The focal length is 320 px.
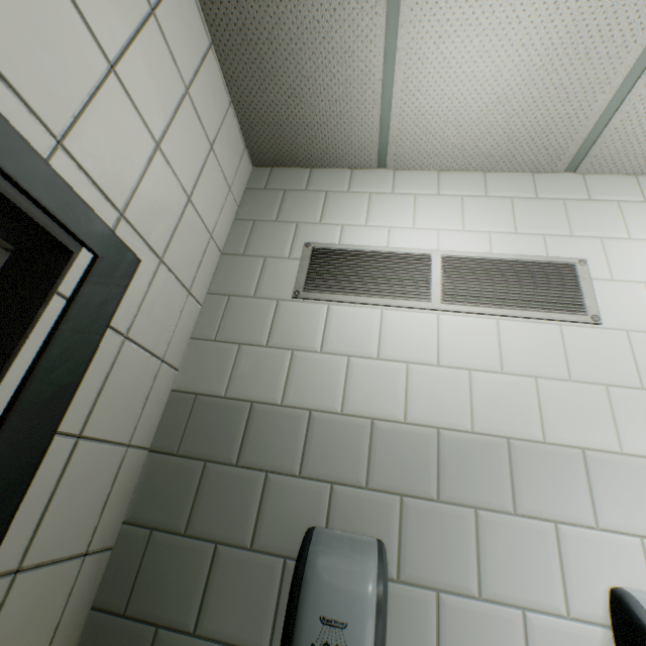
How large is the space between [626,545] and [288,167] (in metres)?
2.26

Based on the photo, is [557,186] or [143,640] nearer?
[143,640]

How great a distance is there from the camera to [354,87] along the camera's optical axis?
1539mm

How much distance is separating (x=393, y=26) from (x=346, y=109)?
377 mm

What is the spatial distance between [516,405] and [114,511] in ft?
5.04

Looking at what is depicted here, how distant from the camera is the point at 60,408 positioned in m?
0.89

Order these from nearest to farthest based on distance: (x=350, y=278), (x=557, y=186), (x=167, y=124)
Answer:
(x=167, y=124) < (x=350, y=278) < (x=557, y=186)

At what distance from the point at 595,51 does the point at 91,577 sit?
2.69m

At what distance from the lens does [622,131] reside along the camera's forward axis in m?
1.53

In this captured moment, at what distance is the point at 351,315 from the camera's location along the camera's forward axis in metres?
1.49

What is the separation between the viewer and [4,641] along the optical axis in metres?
0.82

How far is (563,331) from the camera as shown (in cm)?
136

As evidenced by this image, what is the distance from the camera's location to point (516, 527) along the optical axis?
42.4 inches

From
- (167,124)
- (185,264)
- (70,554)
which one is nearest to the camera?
(70,554)

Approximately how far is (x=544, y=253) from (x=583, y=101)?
2.22 ft

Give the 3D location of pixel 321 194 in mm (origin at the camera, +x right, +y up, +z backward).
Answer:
(-9, 745, -1869)

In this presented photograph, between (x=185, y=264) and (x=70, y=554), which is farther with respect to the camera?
(x=185, y=264)

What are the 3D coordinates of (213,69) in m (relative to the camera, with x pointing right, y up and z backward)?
(-0.51, 1.18, -1.50)

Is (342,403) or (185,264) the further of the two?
(185,264)

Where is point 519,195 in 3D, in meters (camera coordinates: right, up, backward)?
(1.05, 0.68, -1.72)

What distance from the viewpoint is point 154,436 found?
1330mm

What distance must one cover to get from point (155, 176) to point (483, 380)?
1489 mm

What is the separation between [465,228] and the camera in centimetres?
166
